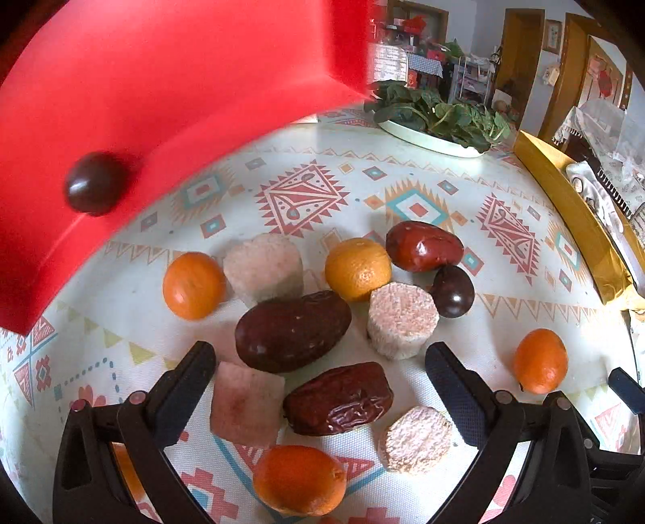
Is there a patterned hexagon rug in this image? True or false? false
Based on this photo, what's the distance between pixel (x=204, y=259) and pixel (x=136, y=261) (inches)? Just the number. 3.2
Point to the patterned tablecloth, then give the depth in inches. (x=306, y=194), 7.3 inches
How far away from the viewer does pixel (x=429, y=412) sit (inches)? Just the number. 3.2
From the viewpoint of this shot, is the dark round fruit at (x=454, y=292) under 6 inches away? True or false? true
